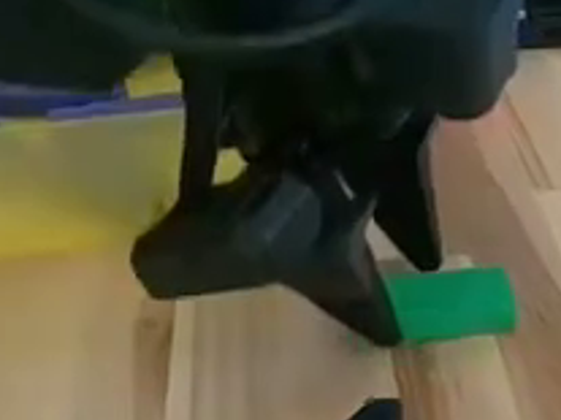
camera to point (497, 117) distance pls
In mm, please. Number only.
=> 511
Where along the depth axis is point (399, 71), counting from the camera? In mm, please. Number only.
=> 285
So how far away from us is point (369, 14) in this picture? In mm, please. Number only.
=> 274
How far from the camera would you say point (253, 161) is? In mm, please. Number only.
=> 290
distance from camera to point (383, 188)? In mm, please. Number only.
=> 370
